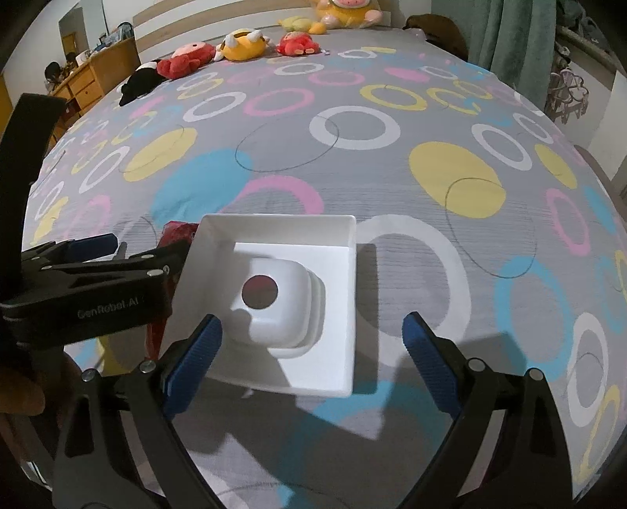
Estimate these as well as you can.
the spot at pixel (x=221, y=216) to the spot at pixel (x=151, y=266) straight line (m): 0.060
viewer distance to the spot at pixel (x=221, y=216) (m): 0.145
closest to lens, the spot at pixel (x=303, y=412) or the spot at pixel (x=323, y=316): spot at pixel (x=303, y=412)
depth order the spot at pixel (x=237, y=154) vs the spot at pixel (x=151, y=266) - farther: spot at pixel (x=237, y=154)
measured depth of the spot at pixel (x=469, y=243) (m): 0.157
